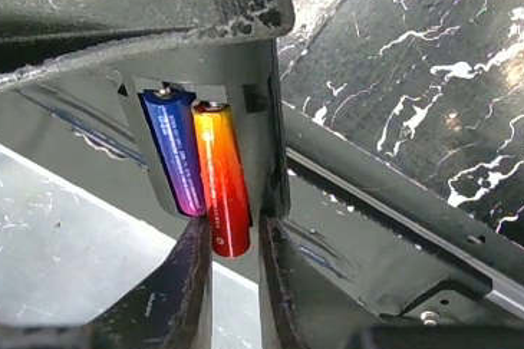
### Wider than 2.3cm? I mean the slim red-orange battery at (217, 144). (yes/no)
no

### Report the depth value at the seated blue-purple battery at (168, 105). Tell me briefly.
The seated blue-purple battery at (168, 105) is at a depth of 12.1cm.

### camera to the slim red-orange battery at (217, 144) distance pls
Tell me briefly.
The distance from the camera to the slim red-orange battery at (217, 144) is 12.7cm.

